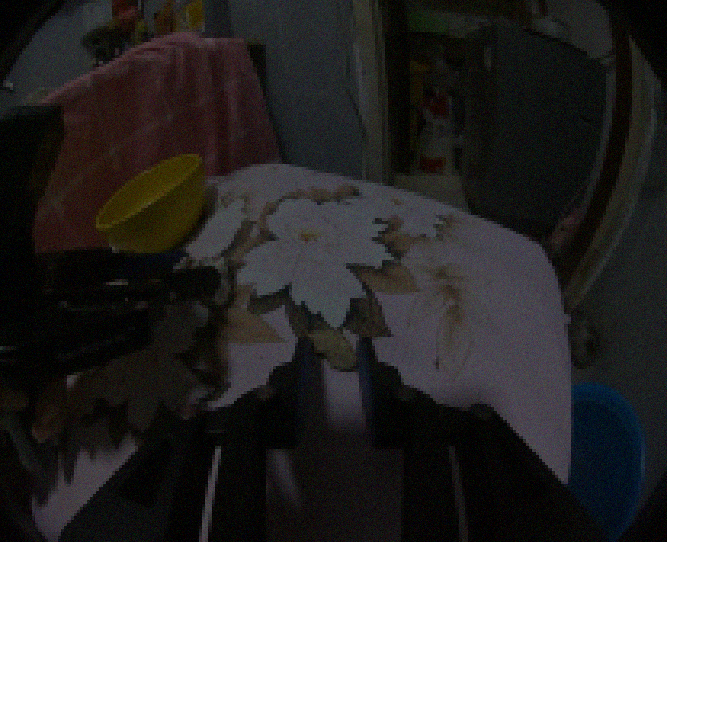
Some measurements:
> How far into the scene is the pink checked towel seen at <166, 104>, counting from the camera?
9.8in
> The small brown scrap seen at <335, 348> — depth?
4.9in
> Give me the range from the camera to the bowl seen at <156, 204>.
6.8in
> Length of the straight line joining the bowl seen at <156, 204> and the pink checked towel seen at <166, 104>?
8.7in
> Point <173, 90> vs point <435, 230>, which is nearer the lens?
point <435, 230>
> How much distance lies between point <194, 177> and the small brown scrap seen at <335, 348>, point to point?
7.8in
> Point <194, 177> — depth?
8.0in
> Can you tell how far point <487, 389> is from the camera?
3.8in
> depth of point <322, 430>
4.0in
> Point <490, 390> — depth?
3.7in
